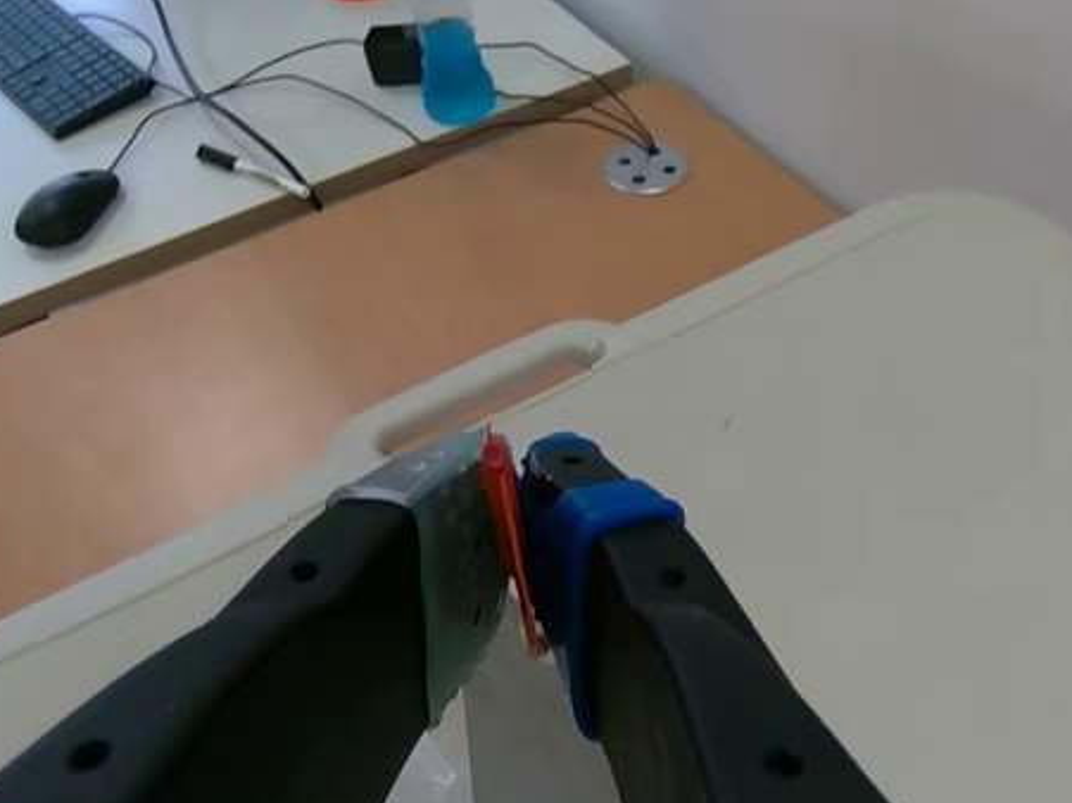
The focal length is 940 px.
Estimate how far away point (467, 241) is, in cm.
79.1
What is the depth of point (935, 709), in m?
0.298
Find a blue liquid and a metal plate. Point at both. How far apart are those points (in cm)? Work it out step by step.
Blue liquid: at (457, 81), depth ≈ 86.5 cm
Metal plate: at (635, 172), depth ≈ 83.7 cm
Gap across the image ≈ 19.0 cm
Depth gap = 86.5 - 83.7 = 2.8 cm
Distance = sqrt(gap across the image^2 + depth gap^2) = sqrt(19.0^2 + 2.8^2) = 19.2 cm
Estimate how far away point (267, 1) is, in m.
1.041
